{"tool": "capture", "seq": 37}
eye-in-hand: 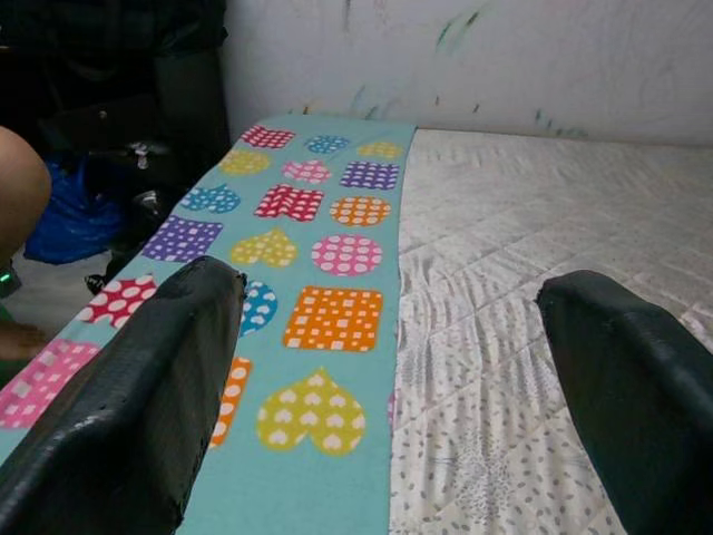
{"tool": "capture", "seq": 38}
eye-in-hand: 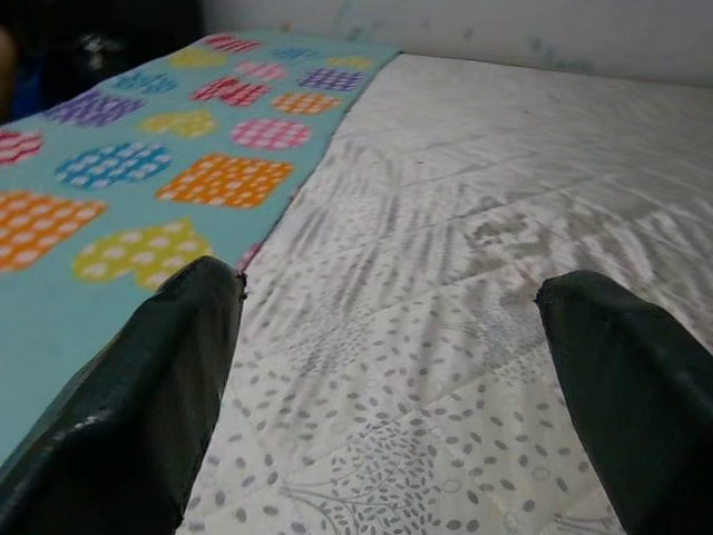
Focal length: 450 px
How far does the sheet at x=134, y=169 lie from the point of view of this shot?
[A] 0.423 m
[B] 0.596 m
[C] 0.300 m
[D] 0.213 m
[B] 0.596 m

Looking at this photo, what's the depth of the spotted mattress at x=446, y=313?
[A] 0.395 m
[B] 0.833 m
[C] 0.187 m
[A] 0.395 m

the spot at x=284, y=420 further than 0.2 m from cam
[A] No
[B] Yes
[B] Yes

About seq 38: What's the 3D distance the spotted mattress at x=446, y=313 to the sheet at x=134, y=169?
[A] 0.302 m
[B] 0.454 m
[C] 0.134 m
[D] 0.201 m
[B] 0.454 m

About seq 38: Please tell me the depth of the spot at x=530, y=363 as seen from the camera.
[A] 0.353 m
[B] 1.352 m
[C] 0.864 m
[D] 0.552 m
[A] 0.353 m

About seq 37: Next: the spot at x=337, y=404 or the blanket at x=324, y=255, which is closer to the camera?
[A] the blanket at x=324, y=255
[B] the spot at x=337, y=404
[B] the spot at x=337, y=404

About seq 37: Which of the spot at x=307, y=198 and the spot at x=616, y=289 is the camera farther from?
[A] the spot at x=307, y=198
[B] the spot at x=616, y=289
[A] the spot at x=307, y=198

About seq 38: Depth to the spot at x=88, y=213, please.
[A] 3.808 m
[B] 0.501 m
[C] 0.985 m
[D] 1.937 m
[B] 0.501 m

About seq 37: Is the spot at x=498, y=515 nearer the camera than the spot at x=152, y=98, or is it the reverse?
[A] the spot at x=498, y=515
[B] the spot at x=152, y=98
[A] the spot at x=498, y=515

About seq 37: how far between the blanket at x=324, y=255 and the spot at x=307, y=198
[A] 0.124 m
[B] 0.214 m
[B] 0.214 m

